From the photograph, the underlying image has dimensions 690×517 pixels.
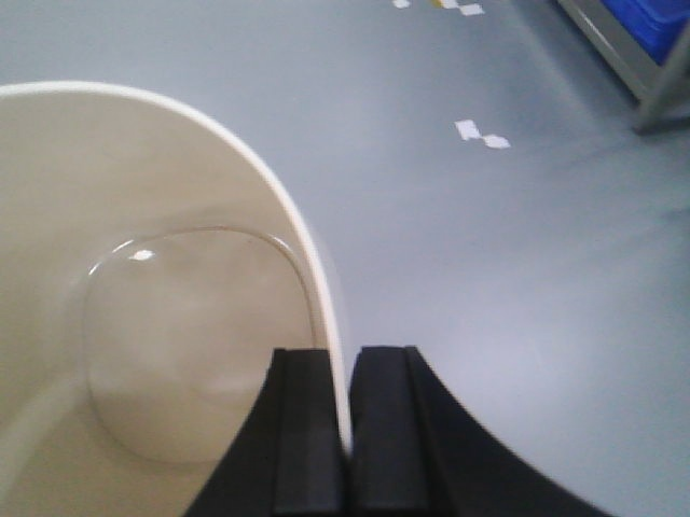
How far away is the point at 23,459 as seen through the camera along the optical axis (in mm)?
217

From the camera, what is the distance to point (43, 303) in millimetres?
217

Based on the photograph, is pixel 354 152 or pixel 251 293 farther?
pixel 354 152

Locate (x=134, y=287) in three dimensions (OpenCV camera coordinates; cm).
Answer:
(-8.9, 2.0, 22.7)

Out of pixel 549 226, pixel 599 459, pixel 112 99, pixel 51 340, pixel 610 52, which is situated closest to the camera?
pixel 112 99

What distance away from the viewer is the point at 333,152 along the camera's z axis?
146.9 centimetres

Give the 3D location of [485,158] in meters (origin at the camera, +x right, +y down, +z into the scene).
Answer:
(0.383, -0.223, 1.449)

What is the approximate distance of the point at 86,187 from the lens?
7.56 inches

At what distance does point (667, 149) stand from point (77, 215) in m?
1.607

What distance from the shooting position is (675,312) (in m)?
1.180

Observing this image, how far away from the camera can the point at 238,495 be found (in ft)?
0.243

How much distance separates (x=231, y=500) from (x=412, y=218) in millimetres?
1281

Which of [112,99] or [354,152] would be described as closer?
[112,99]

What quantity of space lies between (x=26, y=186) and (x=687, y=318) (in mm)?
1322

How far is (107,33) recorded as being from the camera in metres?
1.780

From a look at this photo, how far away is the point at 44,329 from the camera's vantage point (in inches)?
8.61

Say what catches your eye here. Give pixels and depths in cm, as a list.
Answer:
- white bin (140, 322): 22.8 cm
- glossy cream-white rounded plastic bin (140, 355): 23.1 cm

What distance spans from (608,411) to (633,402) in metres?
0.057
